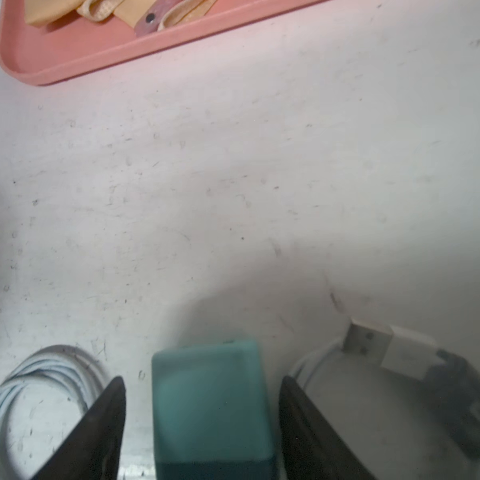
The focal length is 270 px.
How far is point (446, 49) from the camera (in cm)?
12.0
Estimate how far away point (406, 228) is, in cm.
10.9
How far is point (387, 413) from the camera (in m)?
0.10
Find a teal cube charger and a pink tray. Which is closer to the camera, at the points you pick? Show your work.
Teal cube charger: at (213, 437), depth ≈ 7.4 cm
Pink tray: at (56, 52), depth ≈ 17.8 cm
Depths: 7.4 < 17.8
Closer: teal cube charger
